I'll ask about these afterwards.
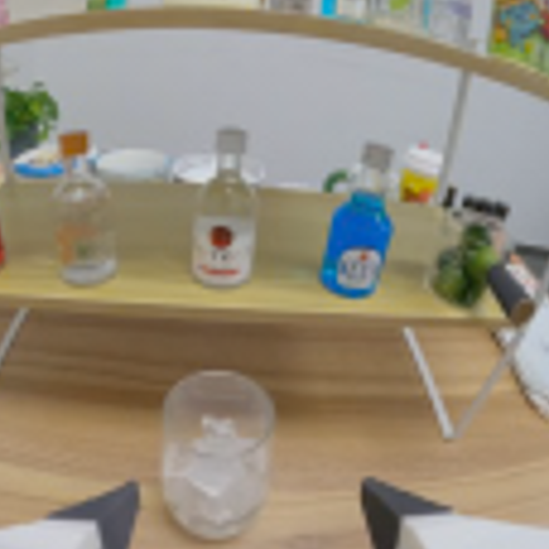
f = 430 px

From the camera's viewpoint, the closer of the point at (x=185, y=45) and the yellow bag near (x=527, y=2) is the yellow bag near (x=527, y=2).
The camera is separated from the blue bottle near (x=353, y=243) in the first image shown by 255 millimeters.
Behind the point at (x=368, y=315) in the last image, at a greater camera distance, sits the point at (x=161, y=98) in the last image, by 1561 millimeters.
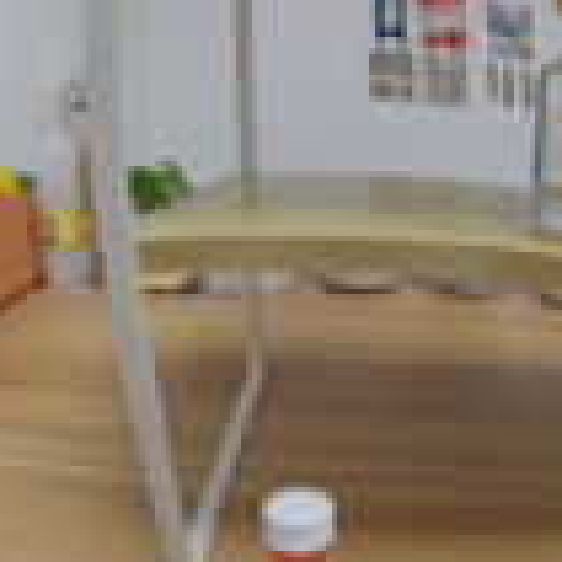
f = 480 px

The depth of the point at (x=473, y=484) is 239 millimeters.
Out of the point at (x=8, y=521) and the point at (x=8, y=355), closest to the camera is the point at (x=8, y=521).
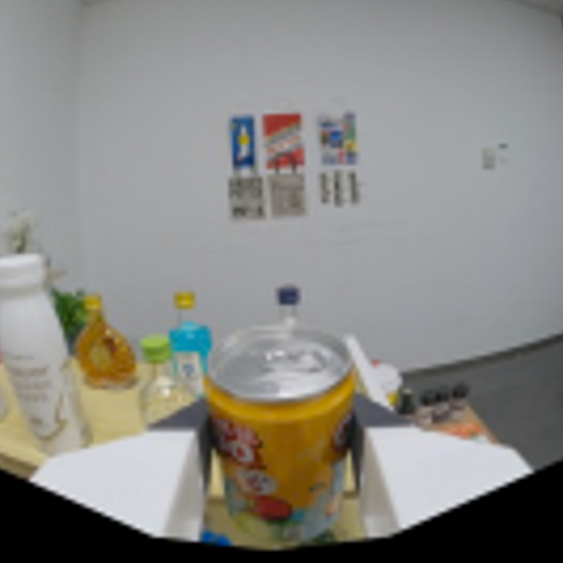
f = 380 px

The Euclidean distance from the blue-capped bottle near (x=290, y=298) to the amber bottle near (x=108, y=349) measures 177 millimeters.
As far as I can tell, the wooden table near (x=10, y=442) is 216 millimeters from the camera.
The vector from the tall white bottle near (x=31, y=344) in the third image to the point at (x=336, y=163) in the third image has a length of 1897 millimeters.
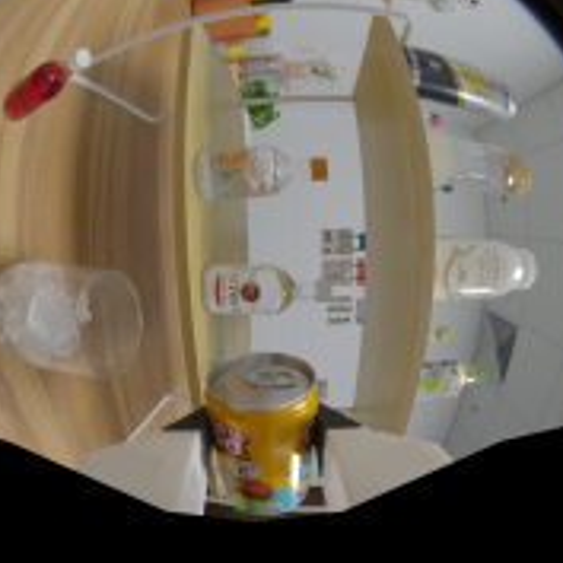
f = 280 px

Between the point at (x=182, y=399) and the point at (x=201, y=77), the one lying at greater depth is the point at (x=182, y=399).
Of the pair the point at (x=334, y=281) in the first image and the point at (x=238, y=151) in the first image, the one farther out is the point at (x=334, y=281) in the first image.
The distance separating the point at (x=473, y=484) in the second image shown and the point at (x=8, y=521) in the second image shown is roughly 278 millimeters.
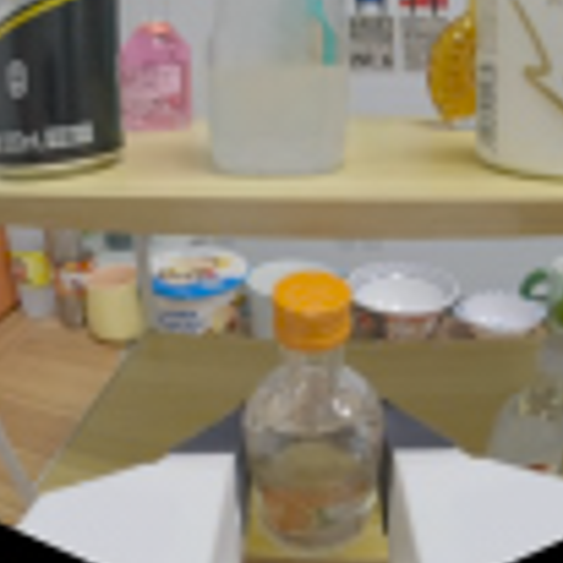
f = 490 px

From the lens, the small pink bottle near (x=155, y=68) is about 229 millimeters away.
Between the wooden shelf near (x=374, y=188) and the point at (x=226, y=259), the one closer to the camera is the wooden shelf near (x=374, y=188).
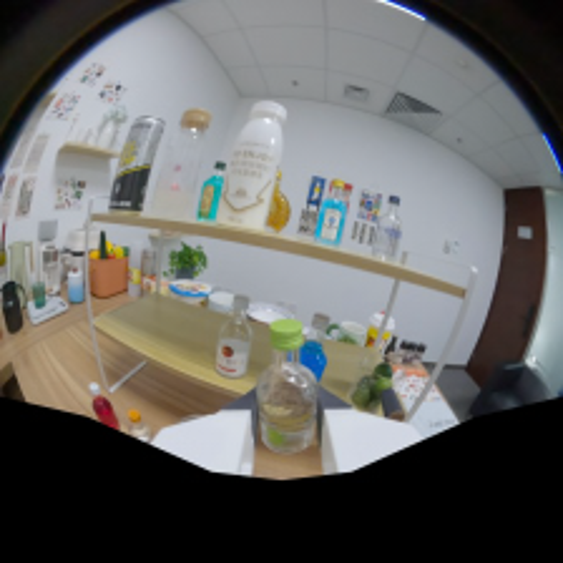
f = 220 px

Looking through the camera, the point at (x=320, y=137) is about 1744 millimeters away.
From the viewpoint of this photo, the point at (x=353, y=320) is 2046 millimeters away.
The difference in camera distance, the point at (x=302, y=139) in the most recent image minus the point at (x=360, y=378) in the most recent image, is 1541 millimeters.
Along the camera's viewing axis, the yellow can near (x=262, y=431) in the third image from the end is 98 millimeters out.
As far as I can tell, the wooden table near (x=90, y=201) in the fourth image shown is 253 millimeters from the camera.
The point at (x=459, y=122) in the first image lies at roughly 386 millimeters from the camera.
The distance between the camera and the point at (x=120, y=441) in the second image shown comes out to 288 millimeters.
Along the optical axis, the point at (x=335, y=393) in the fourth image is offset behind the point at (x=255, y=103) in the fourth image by 1830 millimeters.
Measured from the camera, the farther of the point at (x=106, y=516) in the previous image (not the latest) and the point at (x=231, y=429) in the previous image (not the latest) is the point at (x=231, y=429) in the previous image (not the latest).
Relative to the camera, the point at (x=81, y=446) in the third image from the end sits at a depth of 208 millimeters.
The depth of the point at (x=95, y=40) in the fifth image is 135 millimeters.
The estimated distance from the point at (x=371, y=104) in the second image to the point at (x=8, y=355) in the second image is 1698 millimeters.
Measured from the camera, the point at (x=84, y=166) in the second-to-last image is 148 millimeters away.
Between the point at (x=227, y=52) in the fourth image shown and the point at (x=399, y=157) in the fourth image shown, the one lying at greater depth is the point at (x=227, y=52) in the fourth image shown.
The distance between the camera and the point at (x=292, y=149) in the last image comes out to 1806 millimeters.
